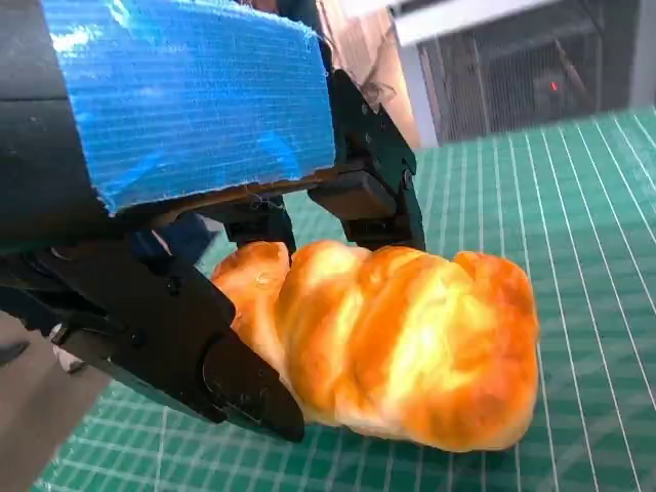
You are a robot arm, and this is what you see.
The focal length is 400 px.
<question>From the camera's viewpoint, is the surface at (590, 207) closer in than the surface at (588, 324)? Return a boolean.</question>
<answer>False</answer>
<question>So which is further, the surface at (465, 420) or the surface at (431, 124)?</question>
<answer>The surface at (431, 124)</answer>
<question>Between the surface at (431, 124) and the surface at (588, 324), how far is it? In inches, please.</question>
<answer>Roughly 45.7 inches</answer>
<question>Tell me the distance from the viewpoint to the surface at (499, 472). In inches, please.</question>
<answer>Roughly 4.7 inches</answer>
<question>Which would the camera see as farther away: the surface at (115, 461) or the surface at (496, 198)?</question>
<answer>The surface at (496, 198)</answer>
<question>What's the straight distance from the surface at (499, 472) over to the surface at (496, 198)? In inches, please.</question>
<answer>Roughly 5.8 inches</answer>
